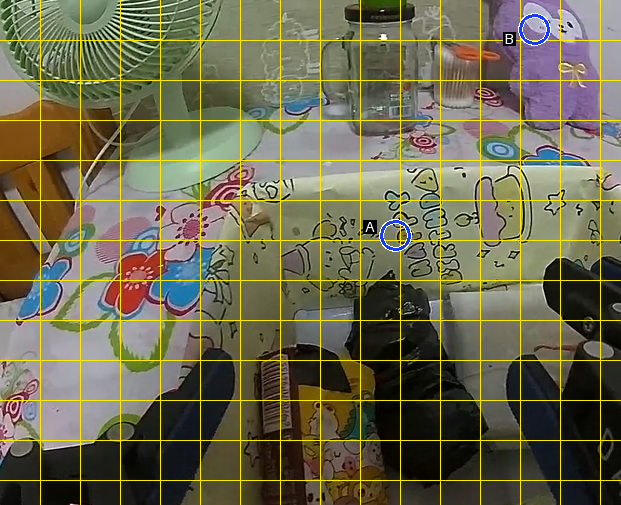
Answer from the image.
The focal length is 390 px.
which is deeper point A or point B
Point B, I'd say.

